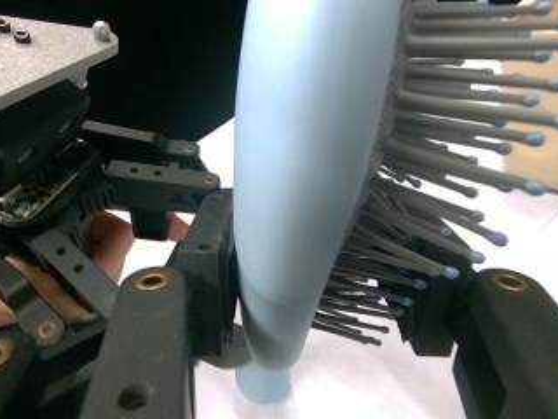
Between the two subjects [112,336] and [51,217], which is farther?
[51,217]

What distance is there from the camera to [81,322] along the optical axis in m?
0.130

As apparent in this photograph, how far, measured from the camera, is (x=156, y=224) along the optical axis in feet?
0.629

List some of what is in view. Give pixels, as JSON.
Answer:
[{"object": "bristles", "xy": [431, 213]}]

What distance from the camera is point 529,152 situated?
0.233 meters

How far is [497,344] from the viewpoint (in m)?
0.061

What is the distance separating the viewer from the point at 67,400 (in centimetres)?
6.1

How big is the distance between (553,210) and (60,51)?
0.272 meters

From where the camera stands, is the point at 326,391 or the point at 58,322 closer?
the point at 58,322

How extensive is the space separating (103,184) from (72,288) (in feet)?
0.163

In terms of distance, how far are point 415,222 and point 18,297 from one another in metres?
0.123

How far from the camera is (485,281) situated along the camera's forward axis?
7.1 centimetres

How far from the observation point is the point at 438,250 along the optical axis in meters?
0.077

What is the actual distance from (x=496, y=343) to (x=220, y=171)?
0.387 meters

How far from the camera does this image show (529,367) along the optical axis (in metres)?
0.052

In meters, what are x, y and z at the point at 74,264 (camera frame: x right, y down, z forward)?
(-0.072, 0.019, 0.133)

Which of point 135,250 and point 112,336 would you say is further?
point 135,250

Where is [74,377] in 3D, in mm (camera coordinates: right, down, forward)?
(-34, 28, 63)
